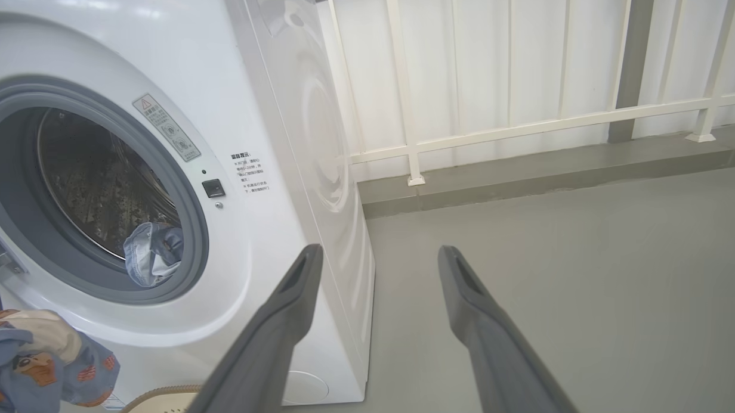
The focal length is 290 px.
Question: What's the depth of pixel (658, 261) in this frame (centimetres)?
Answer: 71.2 centimetres

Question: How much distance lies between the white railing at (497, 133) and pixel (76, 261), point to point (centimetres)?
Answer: 131.3 centimetres

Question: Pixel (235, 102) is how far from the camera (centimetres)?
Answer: 30.7 centimetres

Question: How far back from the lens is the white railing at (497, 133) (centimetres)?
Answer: 121.2 centimetres

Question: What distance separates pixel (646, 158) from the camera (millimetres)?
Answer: 1075 millimetres

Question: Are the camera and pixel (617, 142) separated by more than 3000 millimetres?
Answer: no

